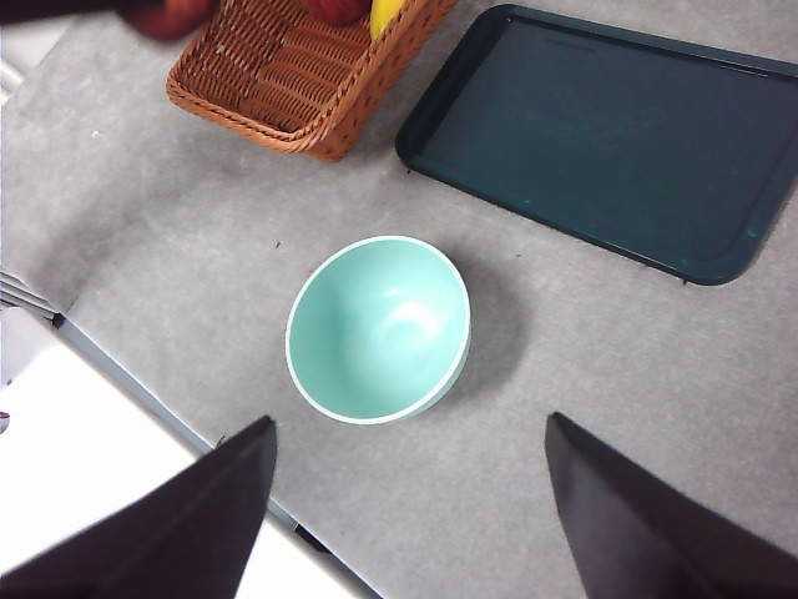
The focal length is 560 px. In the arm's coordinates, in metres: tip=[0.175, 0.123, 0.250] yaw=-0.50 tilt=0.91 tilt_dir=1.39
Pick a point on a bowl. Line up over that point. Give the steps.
Bowl: pixel (380, 328)
Where the gripper would land: (557, 529)
Error right in the picture ~ -0.106 m
Error up in the picture ~ 0.132 m
Picture right, in the arm's axes = (cos(yaw), sin(yaw)) = (cos(-0.50), sin(-0.50)) = (0.878, -0.479)
Picture up, in the arm's axes = (-sin(yaw), cos(yaw)) = (0.479, 0.878)
Move = error right * picture right + error up * picture up = -0.106 * (0.878, -0.479) + 0.132 * (0.479, 0.878) = (-0.030, 0.167) m
New position = tip + move = (0.175, 0.123) + (-0.030, 0.167) = (0.145, 0.290) m
Length of the move = sqrt((-0.030)**2 + 0.167**2) = 0.170 m
Lined up to begin with (within 0.02 m)? 0.170 >= 0.02, so no
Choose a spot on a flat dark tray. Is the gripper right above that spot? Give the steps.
Flat dark tray: pixel (599, 137)
Where the gripper would land: (557, 529)
Error right in the picture ~ 0.058 m
Error up in the picture ~ 0.251 m
Picture right, in the arm's axes = (cos(yaw), sin(yaw)) = (cos(-0.50), sin(-0.50)) = (0.878, -0.479)
Picture up, in the arm's axes = (-sin(yaw), cos(yaw)) = (0.479, 0.878)
Move = error right * picture right + error up * picture up = 0.058 * (0.878, -0.479) + 0.251 * (0.479, 0.878) = (0.171, 0.193) m
New position = tip + move = (0.175, 0.123) + (0.171, 0.193) = (0.346, 0.316) m
Length of the move = sqrt(0.171**2 + 0.193**2) = 0.258 m
Lined up (within 0.02 m)? 0.258 >= 0.02, so no
